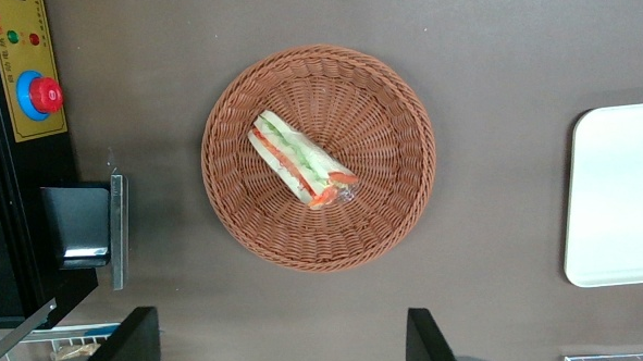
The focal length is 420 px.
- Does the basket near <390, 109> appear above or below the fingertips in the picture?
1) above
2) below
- 1
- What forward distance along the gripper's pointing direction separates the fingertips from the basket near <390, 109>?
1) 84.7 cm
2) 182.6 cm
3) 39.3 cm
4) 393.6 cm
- 3
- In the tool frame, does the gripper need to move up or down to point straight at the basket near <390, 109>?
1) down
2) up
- 2
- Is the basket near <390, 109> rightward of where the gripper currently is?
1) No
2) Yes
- 2
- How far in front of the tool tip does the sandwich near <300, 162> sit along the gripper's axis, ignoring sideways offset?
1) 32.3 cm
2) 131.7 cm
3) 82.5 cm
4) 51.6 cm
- 1
